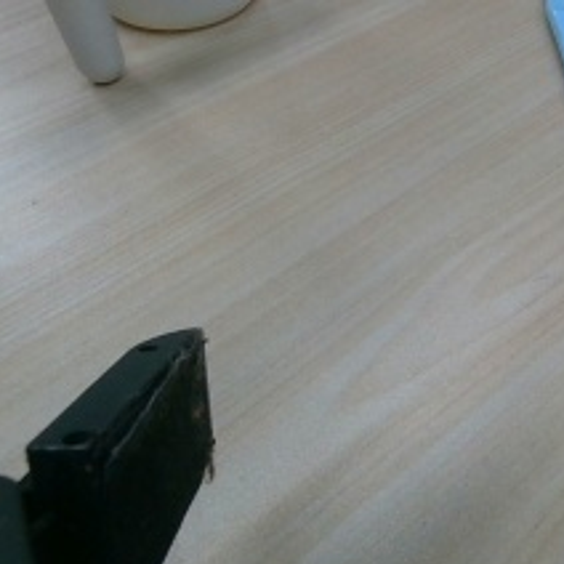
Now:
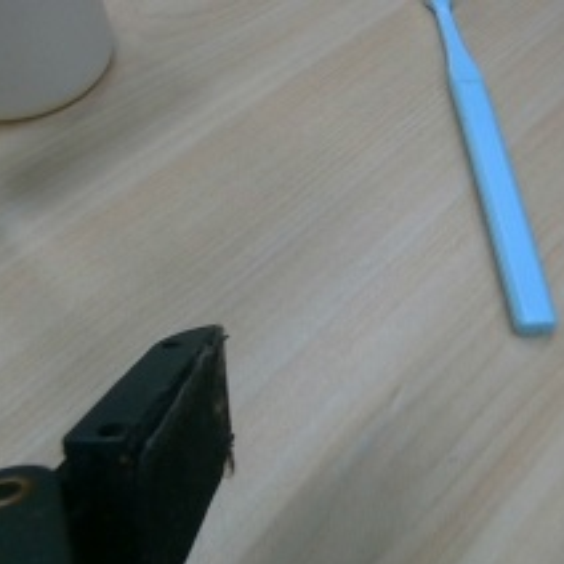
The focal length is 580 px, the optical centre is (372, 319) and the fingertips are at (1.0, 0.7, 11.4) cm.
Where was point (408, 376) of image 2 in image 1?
[503, 215]
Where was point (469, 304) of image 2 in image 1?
[561, 169]
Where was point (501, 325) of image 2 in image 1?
out of view
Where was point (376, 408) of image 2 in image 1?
[472, 235]
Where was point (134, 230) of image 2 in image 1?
[270, 104]
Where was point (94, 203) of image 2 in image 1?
[238, 86]
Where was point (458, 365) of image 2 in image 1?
[550, 211]
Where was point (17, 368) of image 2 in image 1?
[170, 188]
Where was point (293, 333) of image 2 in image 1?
[401, 179]
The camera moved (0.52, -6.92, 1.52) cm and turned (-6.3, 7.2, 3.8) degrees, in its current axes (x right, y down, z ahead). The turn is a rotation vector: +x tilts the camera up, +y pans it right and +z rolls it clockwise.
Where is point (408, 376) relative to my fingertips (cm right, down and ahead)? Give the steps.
Same point in image 1: (503, 215)
Lens distortion: small
Without the rotation = (503, 215) rotated by (6.3, -7.2, -3.8) degrees = (421, 144)
Parallax in y = 144 - 376 = -232 px
Pixels from centre = 144 - 319 = -175 px
Depth = (focal length × move down - pixels from centre × move ahead) / parallax = (580 × (-6.92) - (-175) × 1.52) / (-232) = (-4013.6 - (-266)) / (-232) = -3747.6 / (-232) = 16.2 cm
Right of the camera = (x - centre x) × depth / focal length = (408 - 372) × 16.2 / 580 = 1.0 cm
Down from the camera = (y - centre y) × depth / focal length = (376 - 319) × 16.2 / 580 = 1.6 cm
From the fingertips = (right, down, depth) - fingertips = (1.0, 1.6, 16.2) - (1.0, 0.7, 11.4) = (0.0, 0.9, 4.8) cm
Between the fingers? no
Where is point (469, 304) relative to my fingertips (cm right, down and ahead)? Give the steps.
Same point in image 1: (561, 169)
Lens distortion: small
Without the rotation = (561, 169) rotated by (6.3, -7.2, -3.8) degrees = (476, 95)
Parallax in y = 95 - 304 = -209 px
Pixels from centre = 95 - 319 = -224 px
Depth = (focal length × move down - pixels from centre × move ahead) / parallax = (580 × (-6.92) - (-224) × 1.52) / (-209) = (-4013.6 - (-340.48)) / (-209) = -3673.12 / (-209) = 17.6 cm
Right of the camera = (x - centre x) × depth / focal length = (469 - 372) × 17.6 / 580 = 2.9 cm
Down from the camera = (y - centre y) × depth / focal length = (304 - 319) × 17.6 / 580 = -0.5 cm
From the fingertips = (right, down, depth) - fingertips = (2.9, -0.5, 17.6) - (1.0, 0.7, 11.4) = (1.9, -1.2, 6.2) cm
Between the fingers? no
